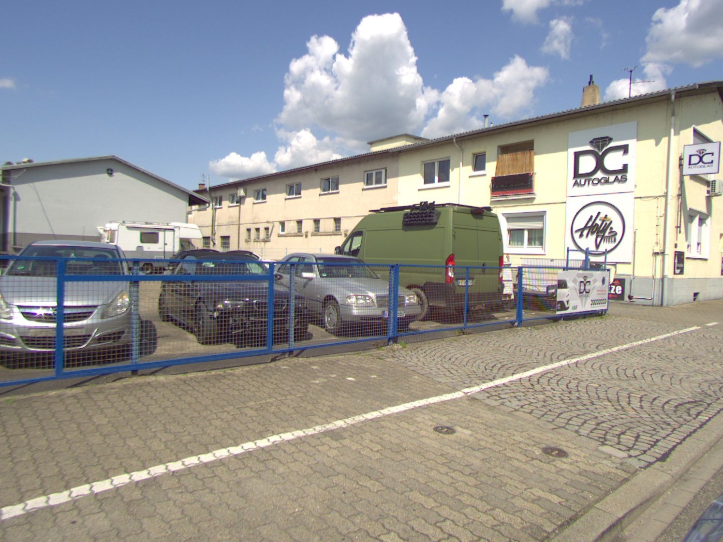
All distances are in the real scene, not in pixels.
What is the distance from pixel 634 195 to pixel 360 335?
14258 mm

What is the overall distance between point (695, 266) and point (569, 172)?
564cm

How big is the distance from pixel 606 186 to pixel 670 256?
3359 mm

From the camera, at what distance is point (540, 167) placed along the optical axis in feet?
67.7

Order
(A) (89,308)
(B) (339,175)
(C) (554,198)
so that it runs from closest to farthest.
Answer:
(A) (89,308), (C) (554,198), (B) (339,175)

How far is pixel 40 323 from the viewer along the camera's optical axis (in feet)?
16.7

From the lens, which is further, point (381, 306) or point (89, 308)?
point (381, 306)

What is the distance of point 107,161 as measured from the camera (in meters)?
30.7

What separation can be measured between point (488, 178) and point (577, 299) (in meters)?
11.5

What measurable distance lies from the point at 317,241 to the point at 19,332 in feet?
91.5

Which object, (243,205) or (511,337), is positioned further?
(243,205)

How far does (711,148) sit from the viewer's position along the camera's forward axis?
16.5 m

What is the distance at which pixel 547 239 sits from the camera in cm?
2054

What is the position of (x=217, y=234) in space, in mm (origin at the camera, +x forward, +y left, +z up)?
(42910, 13016, 3214)

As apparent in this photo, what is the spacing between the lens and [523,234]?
21903mm

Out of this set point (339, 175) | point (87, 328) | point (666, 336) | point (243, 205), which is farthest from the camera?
point (243, 205)

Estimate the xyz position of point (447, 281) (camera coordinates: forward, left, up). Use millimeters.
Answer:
(10301, -1825, -215)

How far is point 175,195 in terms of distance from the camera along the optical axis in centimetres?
3378

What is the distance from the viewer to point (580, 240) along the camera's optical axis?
1946 centimetres

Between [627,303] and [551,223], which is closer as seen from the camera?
[627,303]

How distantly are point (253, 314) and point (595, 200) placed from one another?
53.6 ft

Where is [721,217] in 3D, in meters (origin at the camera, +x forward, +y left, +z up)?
(20.93, -15.21, 2.18)

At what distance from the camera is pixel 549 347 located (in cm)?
801
